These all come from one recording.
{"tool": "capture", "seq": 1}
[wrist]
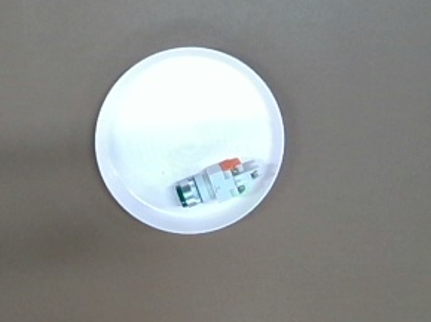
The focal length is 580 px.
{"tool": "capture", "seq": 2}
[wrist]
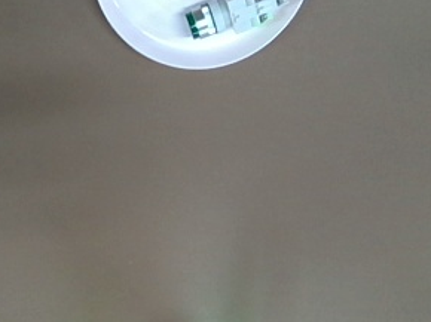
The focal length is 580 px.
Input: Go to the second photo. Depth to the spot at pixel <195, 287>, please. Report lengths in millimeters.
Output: ~650mm
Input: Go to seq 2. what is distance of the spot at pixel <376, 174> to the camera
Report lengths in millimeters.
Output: ~620mm
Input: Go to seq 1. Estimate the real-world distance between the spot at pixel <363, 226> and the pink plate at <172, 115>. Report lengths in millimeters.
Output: ~227mm
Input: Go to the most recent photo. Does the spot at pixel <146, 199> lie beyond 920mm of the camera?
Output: No
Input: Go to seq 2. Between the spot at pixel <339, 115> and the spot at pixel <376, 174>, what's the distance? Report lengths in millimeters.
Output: ~85mm
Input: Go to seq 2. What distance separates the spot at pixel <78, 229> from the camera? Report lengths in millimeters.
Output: ~584mm
